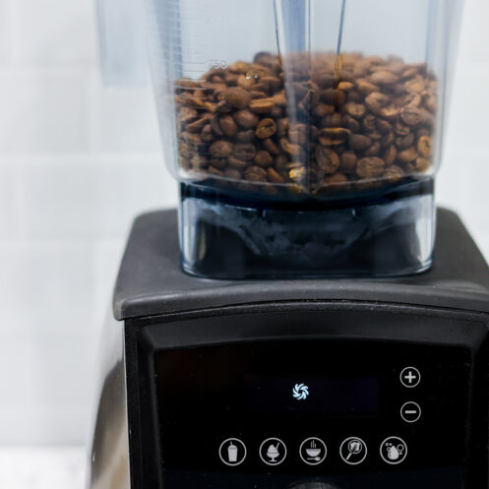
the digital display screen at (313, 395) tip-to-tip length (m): 0.056
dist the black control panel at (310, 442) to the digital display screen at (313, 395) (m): 0.021
